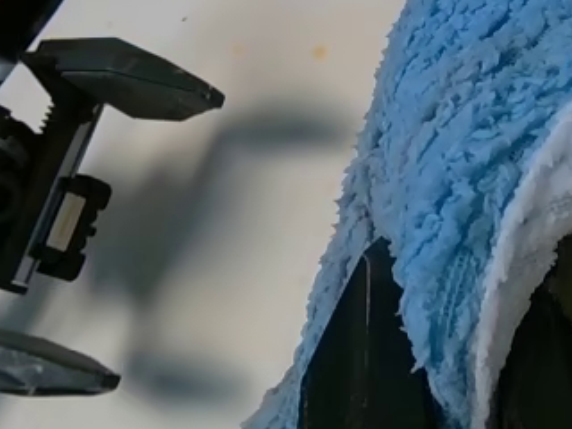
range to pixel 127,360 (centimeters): 30
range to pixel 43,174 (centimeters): 29
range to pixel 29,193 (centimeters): 29
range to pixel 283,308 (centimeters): 23
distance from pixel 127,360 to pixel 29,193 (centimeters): 8
